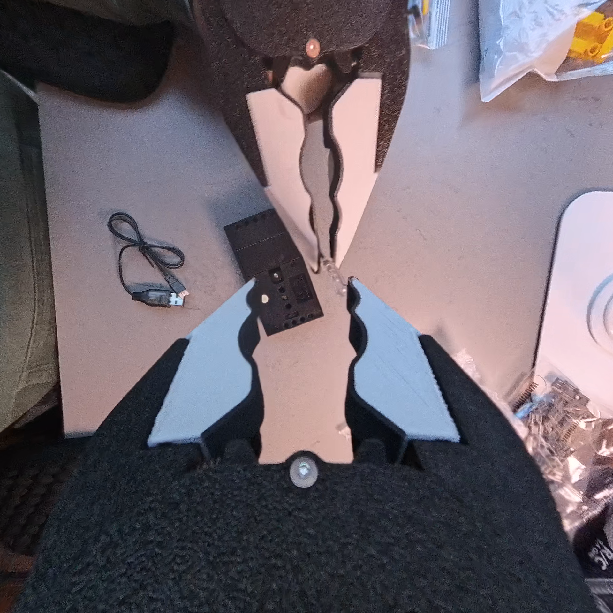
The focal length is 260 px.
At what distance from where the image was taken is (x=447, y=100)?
23.0cm

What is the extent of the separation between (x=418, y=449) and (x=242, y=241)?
0.204m

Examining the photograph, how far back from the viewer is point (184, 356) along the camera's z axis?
8.4 cm

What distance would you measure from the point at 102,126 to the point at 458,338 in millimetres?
390

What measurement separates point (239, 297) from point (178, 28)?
265 mm

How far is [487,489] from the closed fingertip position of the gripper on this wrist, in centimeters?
11.9

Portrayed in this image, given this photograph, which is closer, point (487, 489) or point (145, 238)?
point (487, 489)

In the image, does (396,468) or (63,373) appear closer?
(396,468)

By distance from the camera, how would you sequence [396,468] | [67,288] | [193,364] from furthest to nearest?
[67,288], [193,364], [396,468]

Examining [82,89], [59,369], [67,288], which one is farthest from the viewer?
[59,369]

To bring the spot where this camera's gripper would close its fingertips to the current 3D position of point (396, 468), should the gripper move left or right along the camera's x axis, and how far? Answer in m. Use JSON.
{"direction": "right", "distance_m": 0.018}

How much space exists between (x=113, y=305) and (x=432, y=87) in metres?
0.360

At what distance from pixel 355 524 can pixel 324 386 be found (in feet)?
0.758

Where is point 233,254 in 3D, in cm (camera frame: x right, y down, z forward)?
(-7.1, -5.1, 24.9)

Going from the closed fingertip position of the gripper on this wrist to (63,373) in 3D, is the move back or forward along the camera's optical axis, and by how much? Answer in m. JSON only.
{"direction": "forward", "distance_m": 0.111}

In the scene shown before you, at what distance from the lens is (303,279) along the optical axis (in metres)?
0.229

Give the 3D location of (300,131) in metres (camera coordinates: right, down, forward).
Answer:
(-0.003, -0.088, 0.129)

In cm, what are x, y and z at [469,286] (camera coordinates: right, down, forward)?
(16.3, -2.0, 25.7)

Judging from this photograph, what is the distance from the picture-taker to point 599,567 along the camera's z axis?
11.23 inches

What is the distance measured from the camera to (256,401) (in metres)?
0.071

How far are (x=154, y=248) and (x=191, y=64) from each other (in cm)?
16.3

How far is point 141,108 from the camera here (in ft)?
0.746

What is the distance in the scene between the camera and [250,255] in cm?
22.7

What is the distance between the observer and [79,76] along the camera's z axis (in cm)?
21.1

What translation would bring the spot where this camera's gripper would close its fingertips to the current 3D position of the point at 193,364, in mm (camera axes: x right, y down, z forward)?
(-36, 33, -71)

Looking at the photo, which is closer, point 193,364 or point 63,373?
point 193,364

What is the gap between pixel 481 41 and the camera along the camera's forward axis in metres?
0.215
